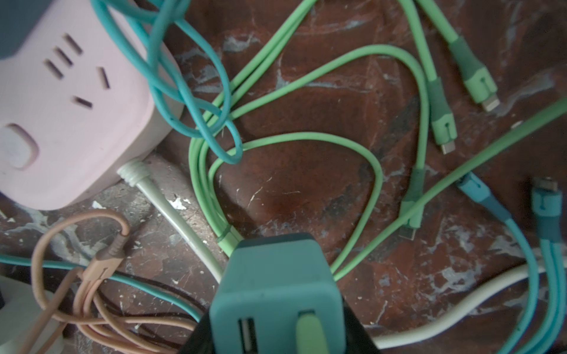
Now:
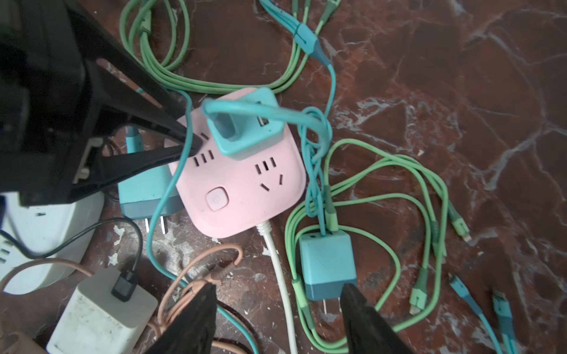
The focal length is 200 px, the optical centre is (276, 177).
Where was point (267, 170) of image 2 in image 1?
[70, 66]
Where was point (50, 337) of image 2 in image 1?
out of view
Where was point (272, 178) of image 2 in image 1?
[87, 79]
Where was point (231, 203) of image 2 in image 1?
[43, 149]
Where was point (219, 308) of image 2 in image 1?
[138, 285]
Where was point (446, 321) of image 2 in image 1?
[451, 237]
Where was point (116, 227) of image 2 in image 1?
out of view
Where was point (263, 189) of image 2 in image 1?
[82, 106]
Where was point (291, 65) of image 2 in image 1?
out of view
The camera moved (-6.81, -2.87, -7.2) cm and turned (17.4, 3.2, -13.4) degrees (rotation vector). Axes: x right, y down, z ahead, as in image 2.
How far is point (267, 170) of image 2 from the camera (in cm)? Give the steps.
In image 1: (70, 66)
Lens distortion: small
With the camera's turn undone = (70, 66) rotated by (-17.4, -3.2, 13.4) degrees = (100, 92)
Parallax in x = 100 - 267 = -167 px
Pixels from centre = 100 - 276 = -176 px
Depth = (focal length · move right - pixels from centre · move ahead) / parallax = (200 · (-6.81) - (-176) · (-7.2)) / (-167) = (-1362 - 1267.2) / (-167) = -2629.2 / (-167) = 15.7 cm
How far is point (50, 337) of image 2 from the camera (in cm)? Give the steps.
In image 1: out of view, so can't triangulate
Depth ≈ 18.1 cm
